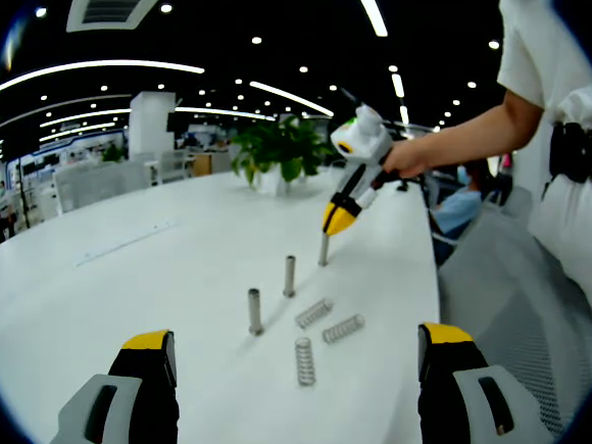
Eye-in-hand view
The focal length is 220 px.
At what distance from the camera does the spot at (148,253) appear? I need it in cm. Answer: I'd estimate 34.4cm.
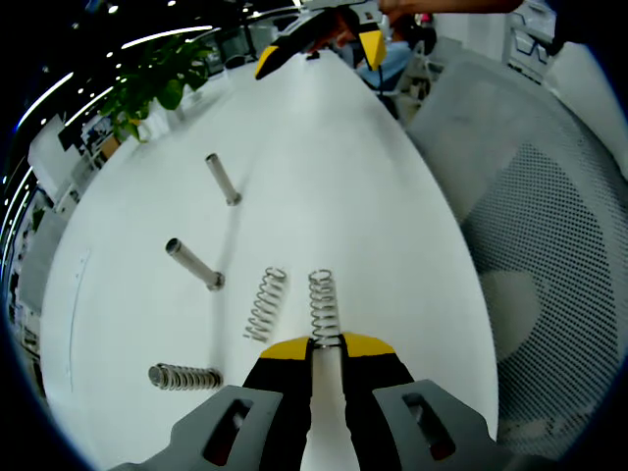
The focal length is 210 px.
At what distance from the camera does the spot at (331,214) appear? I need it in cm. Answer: I'd estimate 17.7cm.
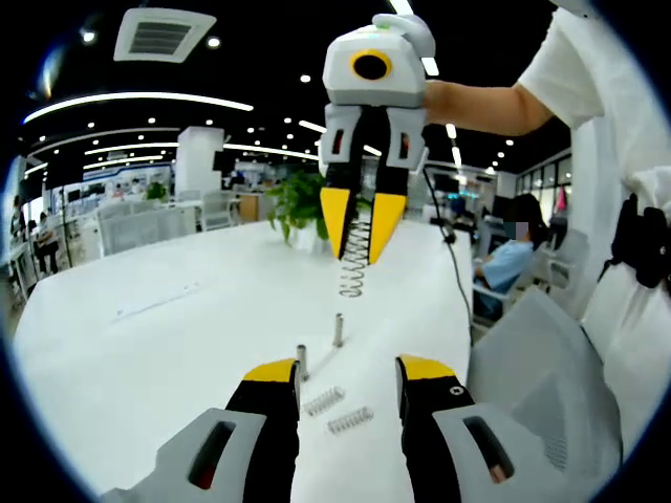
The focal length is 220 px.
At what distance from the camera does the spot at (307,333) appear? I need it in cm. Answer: I'd estimate 36.2cm.
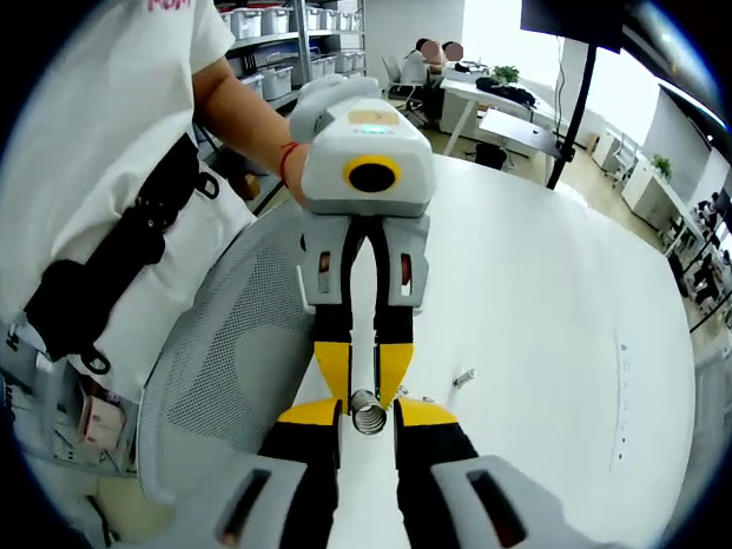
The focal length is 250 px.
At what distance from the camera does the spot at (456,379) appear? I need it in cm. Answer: I'd estimate 29.5cm.
